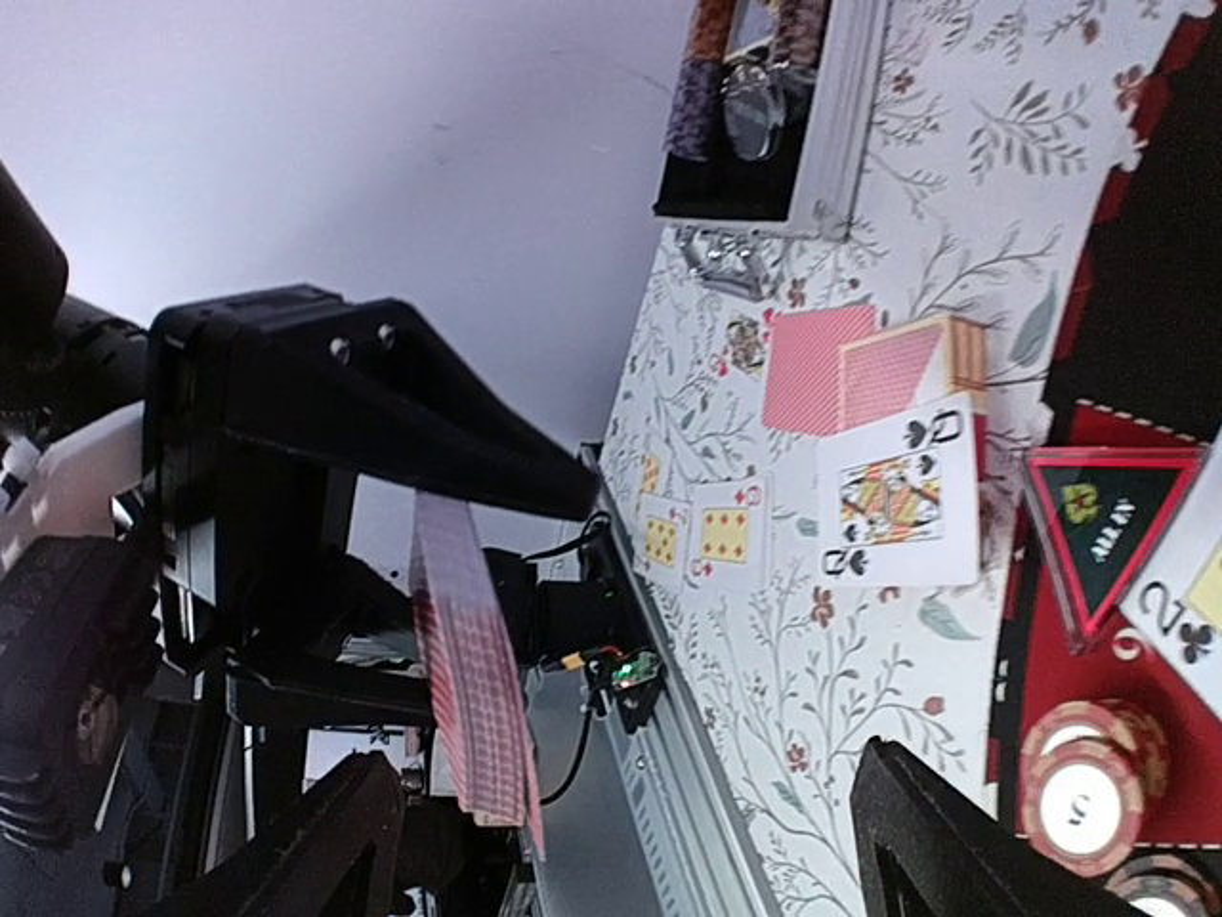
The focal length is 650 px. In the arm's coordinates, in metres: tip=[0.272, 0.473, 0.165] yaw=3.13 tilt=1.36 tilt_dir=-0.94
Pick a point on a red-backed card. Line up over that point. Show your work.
Red-backed card: pixel (808, 339)
Going straight down, the gripper lands at: (1093, 712)
Error right in the picture: about -0.113 m
Error up in the picture: about 0.199 m
Picture right, in the arm's axes = (cos(yaw), sin(yaw)) = (cos(3.13), sin(3.13)) = (-1.000, 0.012)
Picture up, in the arm's axes = (-sin(yaw), cos(yaw)) = (-0.012, -1.000)
Move = error right * picture right + error up * picture up = -0.113 * (-1.000, 0.012) + 0.199 * (-0.012, -1.000) = (0.111, -0.200) m
Goal = tip + move = (0.272, 0.473) + (0.111, -0.200) = (0.383, 0.273) m
Distance to move = sqrt(0.111^2 + (-0.200)^2) = 0.229 m
Lined up before the move (within 0.02 m)? 0.229 >= 0.02, so no
